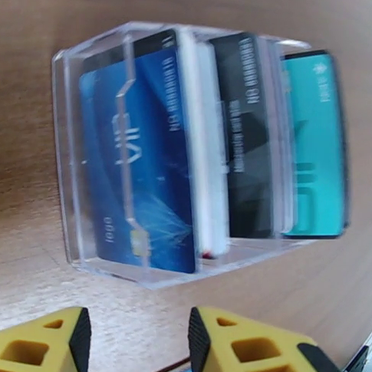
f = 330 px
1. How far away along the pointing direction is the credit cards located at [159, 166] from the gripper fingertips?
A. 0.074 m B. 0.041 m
B
